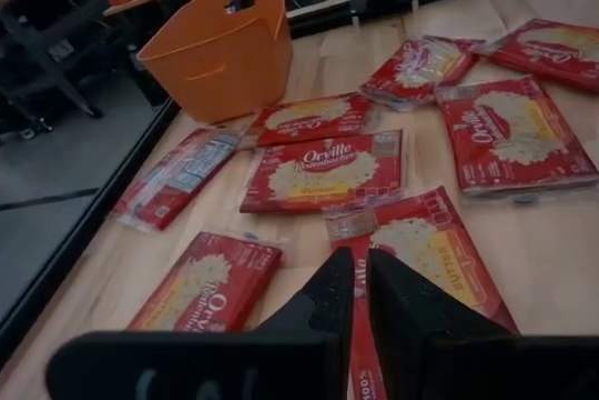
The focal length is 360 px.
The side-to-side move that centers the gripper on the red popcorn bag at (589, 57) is 26.0 cm right.
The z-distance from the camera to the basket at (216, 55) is 45.0 cm.
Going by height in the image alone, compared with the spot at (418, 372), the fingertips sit higher.
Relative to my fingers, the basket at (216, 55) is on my left.
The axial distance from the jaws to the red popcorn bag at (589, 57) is 30.9 cm.
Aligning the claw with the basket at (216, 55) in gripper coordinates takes 15.7 cm left and 7.7 cm up.
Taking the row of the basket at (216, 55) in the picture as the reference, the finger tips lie below it.
